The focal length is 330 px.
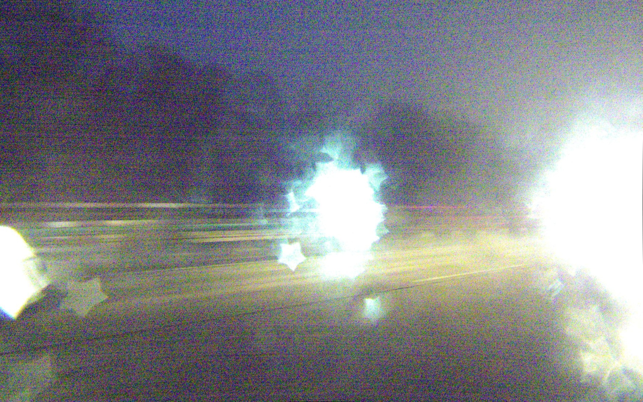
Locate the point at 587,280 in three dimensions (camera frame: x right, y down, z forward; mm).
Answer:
(5279, 1484, 6615)

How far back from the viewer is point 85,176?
1110 inches

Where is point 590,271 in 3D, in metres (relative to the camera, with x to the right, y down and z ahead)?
(6.01, 1.48, 7.44)

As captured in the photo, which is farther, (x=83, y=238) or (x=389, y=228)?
(x=389, y=228)

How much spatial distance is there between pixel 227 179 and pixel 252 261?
2555 cm

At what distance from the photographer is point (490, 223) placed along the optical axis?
16.5m

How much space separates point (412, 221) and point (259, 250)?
6.75 meters

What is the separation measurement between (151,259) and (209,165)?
16.5m

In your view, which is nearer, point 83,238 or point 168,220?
point 83,238

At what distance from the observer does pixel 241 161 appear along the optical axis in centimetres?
3262

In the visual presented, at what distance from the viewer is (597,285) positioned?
20.4 feet

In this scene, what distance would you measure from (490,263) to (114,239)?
375 inches

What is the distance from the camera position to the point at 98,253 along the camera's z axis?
26.7ft

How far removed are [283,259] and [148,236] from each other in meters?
3.52

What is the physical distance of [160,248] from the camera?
30.3 feet

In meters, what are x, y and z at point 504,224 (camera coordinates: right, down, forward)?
(9.37, 1.04, 17.14)

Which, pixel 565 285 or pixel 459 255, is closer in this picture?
pixel 565 285

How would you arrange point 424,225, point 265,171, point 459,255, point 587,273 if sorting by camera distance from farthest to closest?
point 265,171, point 424,225, point 459,255, point 587,273

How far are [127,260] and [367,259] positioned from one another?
6.01 m

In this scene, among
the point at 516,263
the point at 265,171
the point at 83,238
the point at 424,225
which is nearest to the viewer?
the point at 83,238

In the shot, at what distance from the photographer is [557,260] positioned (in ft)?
29.4

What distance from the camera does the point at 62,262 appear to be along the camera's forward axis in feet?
24.6

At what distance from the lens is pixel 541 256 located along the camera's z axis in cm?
959
